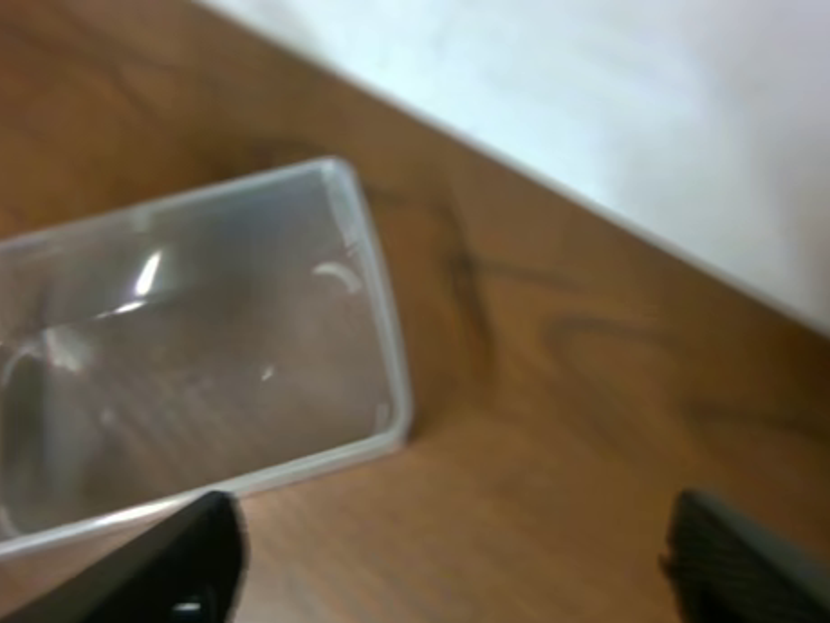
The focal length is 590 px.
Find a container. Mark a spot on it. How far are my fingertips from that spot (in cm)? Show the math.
Where the fingertips would meet: at (444, 537), depth ≈ 9.5 cm
Container: at (139, 358), depth ≈ 43.6 cm
Forward = object depth - fingertip depth = 43.6 - 9.5 = 34.1 cm
Right of the fingertips ≈ -22.8 cm
Down from the fingertips ≈ -0.8 cm
Total distance = sqrt(forward^2 + right^2 + down^2) = sqrt(34.1^2 + (-22.8)^2 + (-0.8)^2) = 41.0 cm
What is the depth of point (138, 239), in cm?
36.4
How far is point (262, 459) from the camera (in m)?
0.403
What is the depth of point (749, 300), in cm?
42.5
